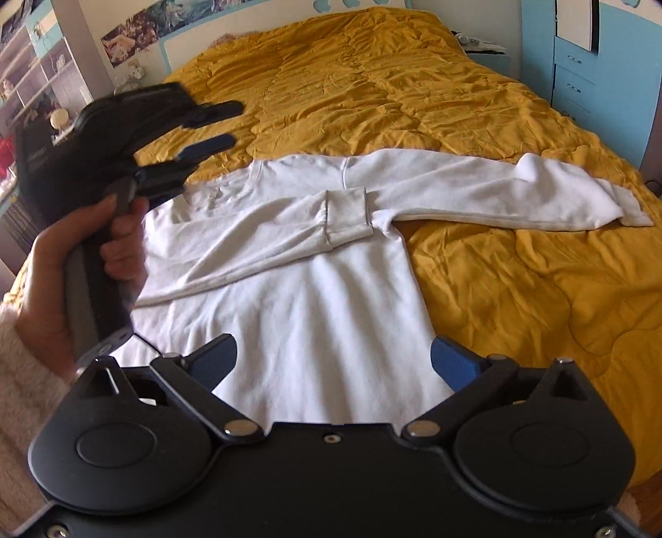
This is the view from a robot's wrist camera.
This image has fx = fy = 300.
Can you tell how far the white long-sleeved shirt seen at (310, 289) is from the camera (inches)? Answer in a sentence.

It's about 12 in away.

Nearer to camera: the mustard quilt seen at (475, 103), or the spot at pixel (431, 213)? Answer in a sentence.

It looks like the spot at pixel (431, 213) is nearer.

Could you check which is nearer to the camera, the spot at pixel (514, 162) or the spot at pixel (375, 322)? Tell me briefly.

Looks like the spot at pixel (375, 322).

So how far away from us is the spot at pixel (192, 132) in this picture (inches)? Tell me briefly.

Around 35 in.

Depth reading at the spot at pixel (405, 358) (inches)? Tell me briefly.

Around 9 in.

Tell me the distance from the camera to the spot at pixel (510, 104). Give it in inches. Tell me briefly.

About 22 in.

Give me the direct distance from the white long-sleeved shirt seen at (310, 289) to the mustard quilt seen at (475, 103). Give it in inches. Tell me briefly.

roughly 24 in

